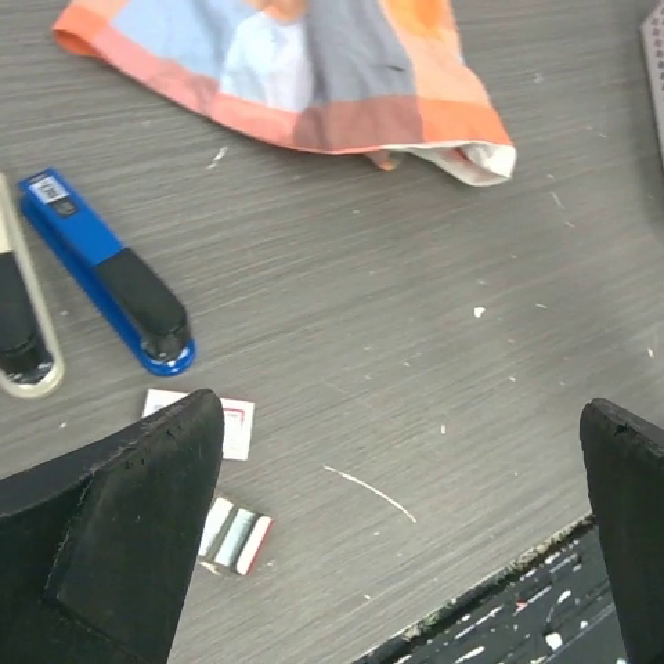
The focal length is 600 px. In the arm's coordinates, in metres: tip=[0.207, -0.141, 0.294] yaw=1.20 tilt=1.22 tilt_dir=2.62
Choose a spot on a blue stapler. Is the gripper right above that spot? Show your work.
Blue stapler: at (133, 298)
Going straight down, the gripper lands at: (246, 487)
Error right in the picture ≈ -0.081 m
Error up in the picture ≈ 0.101 m
Picture right, in the arm's axes = (cos(yaw), sin(yaw)) = (cos(1.20), sin(1.20)) = (0.362, 0.932)
Picture up, in the arm's axes = (-sin(yaw), cos(yaw)) = (-0.932, 0.362)
Move = error right * picture right + error up * picture up = -0.081 * (0.362, 0.932) + 0.101 * (-0.932, 0.362) = (-0.123, -0.039) m
Target = tip + move = (0.207, -0.141) + (-0.123, -0.039) = (0.084, -0.180) m
Distance to move = sqrt((-0.123)^2 + (-0.039)^2) = 0.129 m
Lined up (within 0.02 m)? 0.129 >= 0.02, so no
